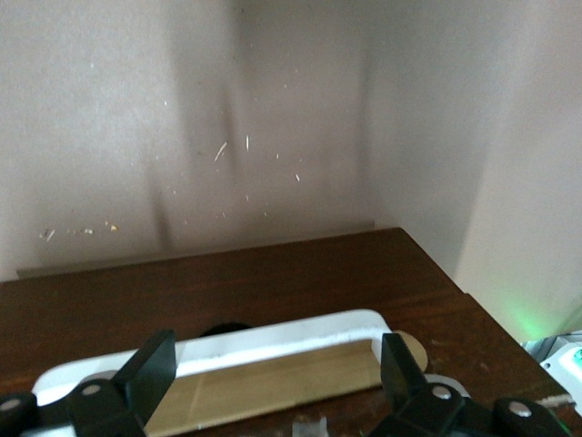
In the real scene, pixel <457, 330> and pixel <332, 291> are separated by 9 centimetres, point to point.
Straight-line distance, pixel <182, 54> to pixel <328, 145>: 12 centimetres.
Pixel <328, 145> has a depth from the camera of 28 centimetres.
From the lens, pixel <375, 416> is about 18 centimetres away.
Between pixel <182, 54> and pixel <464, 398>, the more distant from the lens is pixel <182, 54>.
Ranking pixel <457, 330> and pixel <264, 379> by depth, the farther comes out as pixel <457, 330>.
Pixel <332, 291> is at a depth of 26 centimetres.
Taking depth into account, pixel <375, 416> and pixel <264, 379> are 6 centimetres apart.
